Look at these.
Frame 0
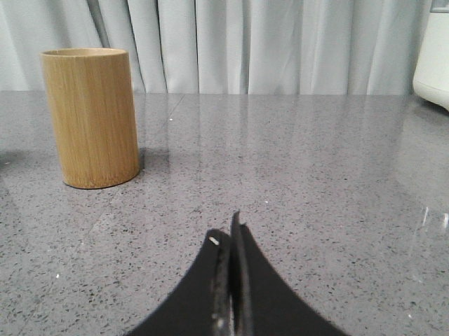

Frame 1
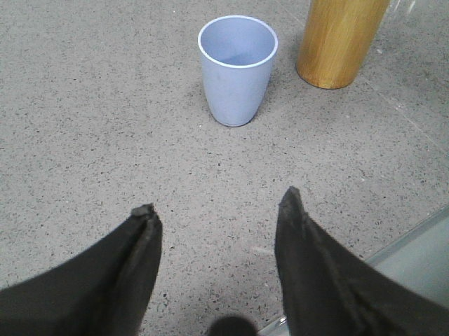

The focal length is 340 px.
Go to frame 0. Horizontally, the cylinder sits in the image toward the left.
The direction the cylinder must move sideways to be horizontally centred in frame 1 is left.
